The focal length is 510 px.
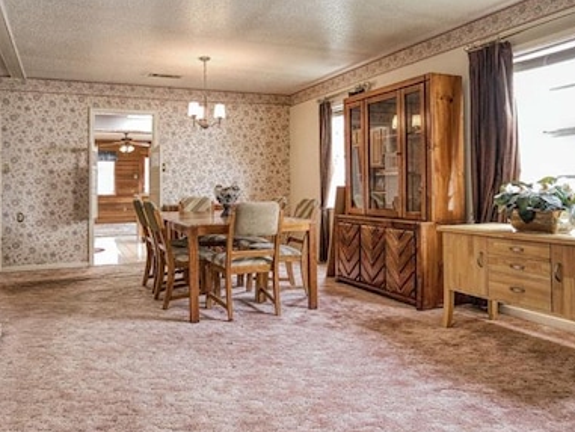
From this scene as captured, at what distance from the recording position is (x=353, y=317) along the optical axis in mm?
3971

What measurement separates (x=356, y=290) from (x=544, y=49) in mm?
2646

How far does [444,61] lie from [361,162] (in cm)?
123

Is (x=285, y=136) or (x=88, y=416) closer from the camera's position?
(x=88, y=416)

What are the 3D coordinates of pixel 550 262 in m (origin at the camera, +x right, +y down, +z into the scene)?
(1.47, 0.25, 2.87)

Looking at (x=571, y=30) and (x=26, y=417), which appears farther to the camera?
(x=571, y=30)

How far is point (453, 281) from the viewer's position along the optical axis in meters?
3.58

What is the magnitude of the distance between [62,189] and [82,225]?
532mm

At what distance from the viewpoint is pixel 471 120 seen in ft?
14.0

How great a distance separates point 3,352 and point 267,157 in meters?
4.97

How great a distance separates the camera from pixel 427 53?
4.87 metres

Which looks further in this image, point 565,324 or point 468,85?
point 468,85

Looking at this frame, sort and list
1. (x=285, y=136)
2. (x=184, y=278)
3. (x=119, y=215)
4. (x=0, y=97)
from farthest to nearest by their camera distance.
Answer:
1. (x=119, y=215)
2. (x=285, y=136)
3. (x=0, y=97)
4. (x=184, y=278)

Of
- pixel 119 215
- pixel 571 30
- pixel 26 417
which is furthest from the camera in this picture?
pixel 119 215

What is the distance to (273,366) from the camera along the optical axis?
9.56ft

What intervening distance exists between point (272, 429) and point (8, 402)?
1274 millimetres

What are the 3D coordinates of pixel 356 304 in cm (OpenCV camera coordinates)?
(60, 76, 443)

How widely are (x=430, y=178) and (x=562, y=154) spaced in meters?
0.98

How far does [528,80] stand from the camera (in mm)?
4015

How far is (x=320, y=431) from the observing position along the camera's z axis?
213 cm

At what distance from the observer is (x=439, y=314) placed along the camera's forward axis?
408cm

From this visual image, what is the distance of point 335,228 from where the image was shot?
17.8ft

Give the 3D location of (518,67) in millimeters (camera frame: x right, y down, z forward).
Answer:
(1839, -1187, 4014)
